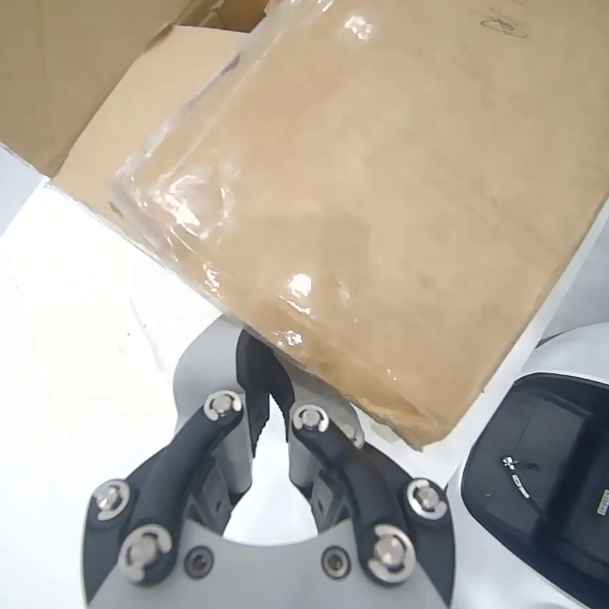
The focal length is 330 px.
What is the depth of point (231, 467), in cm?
8.9
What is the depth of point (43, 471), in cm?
33.5
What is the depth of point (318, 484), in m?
0.086
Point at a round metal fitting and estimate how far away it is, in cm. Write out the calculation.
Location: (225, 402)
Edge pixels: (204, 411), (238, 396)
Size in pixels = sqrt((238 - 204)**2 + (411 - 396)**2) = 37 px
True size ~ 1.0 cm
Distance = focal length * true size / size in pixels = 330 * 1.0 / 37 = 8.9 cm
